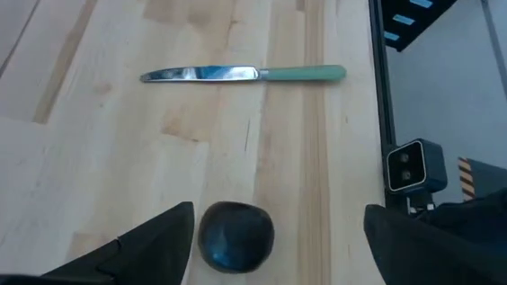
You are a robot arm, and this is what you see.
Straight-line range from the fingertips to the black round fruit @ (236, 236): 9.5 centimeters.
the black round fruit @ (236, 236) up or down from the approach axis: Down.
